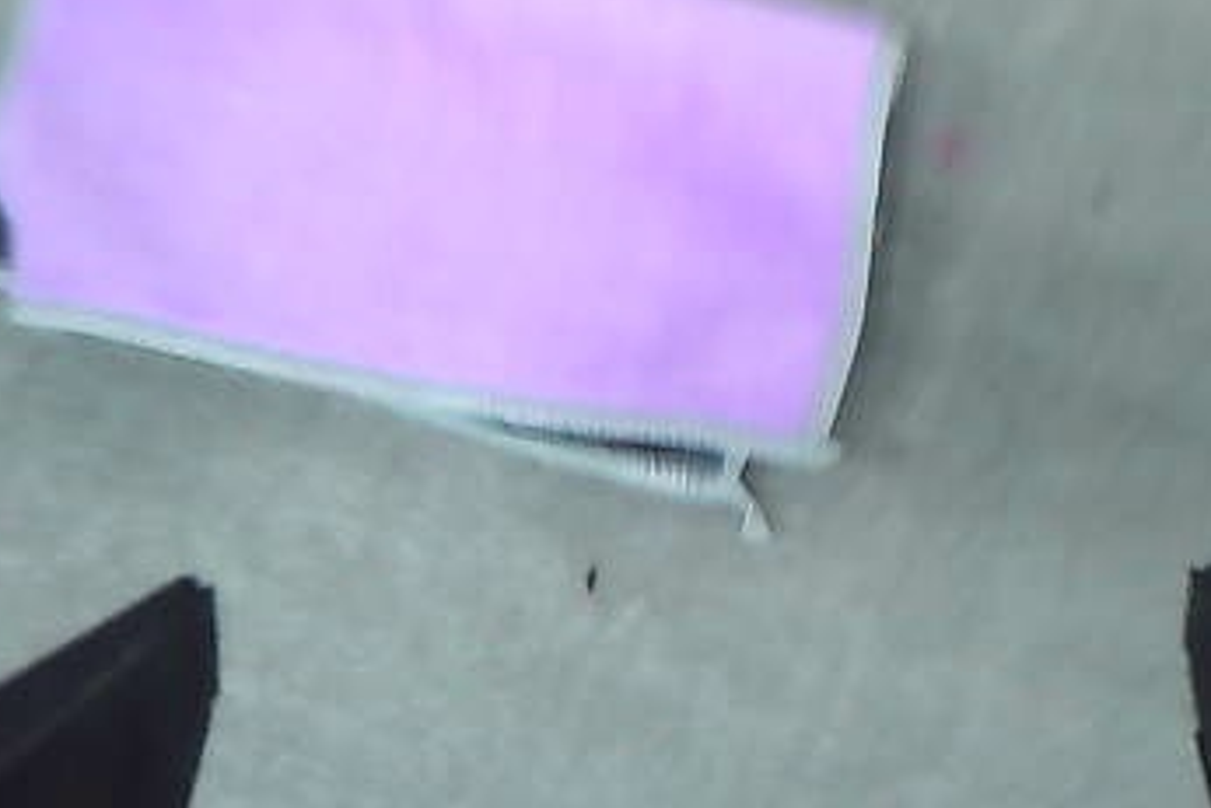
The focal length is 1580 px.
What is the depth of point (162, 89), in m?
0.401
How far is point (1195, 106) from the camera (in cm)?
37.6
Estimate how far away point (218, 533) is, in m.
0.382
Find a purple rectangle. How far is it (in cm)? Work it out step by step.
Pixel: (428, 166)
Opposite edges: (14, 42), (870, 295)
Span in the image = sqrt((870 - 14)**2 + (295 - 42)**2) = 893 px
True span ~ 22.7 cm
Distance from the camera = focal length * true span / span in the image = 1580 * 22.7 / 893 = 40.2 cm
